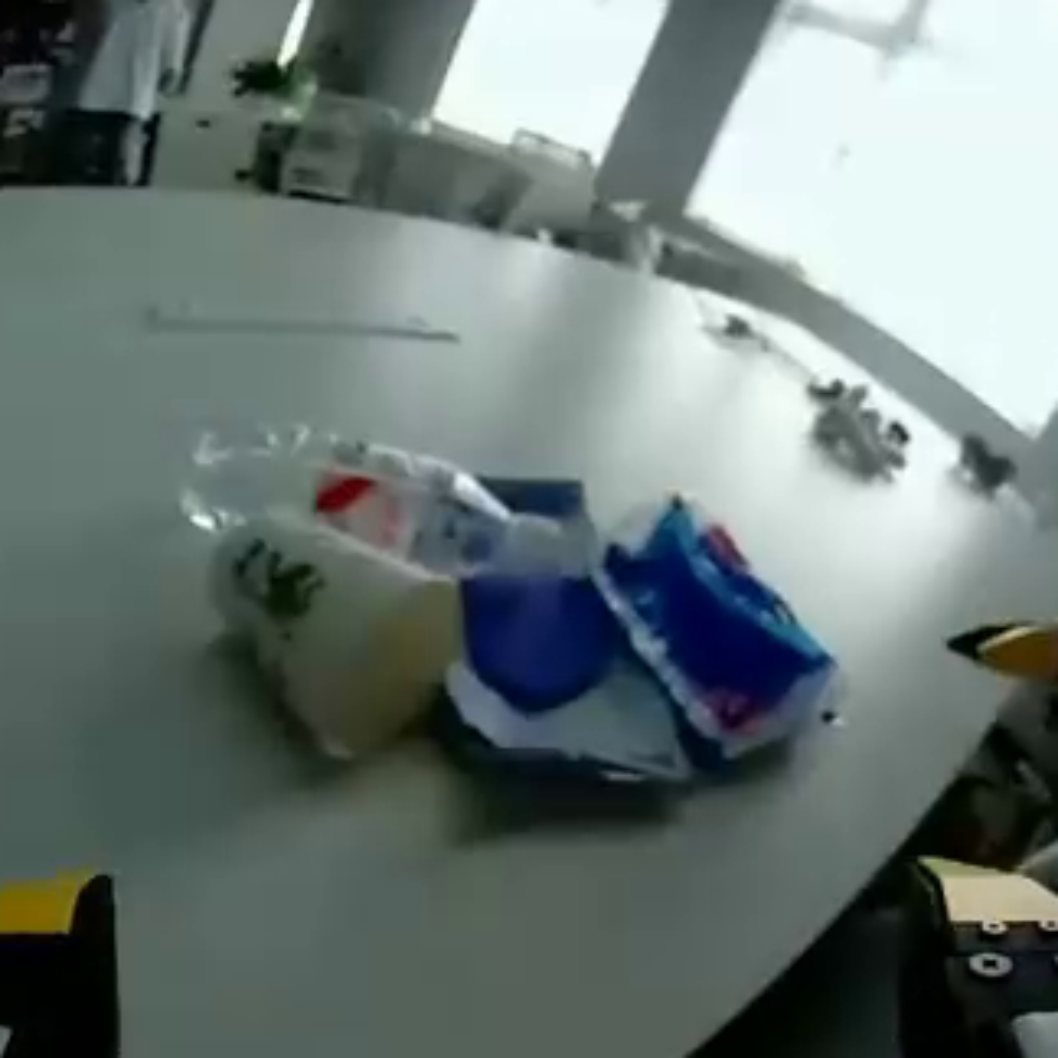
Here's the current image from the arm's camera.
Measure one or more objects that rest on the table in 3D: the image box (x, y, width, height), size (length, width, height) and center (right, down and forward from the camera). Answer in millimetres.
white paper cup: [209, 513, 251, 245], [96, 46, 67], [-79, 39, 238] mm

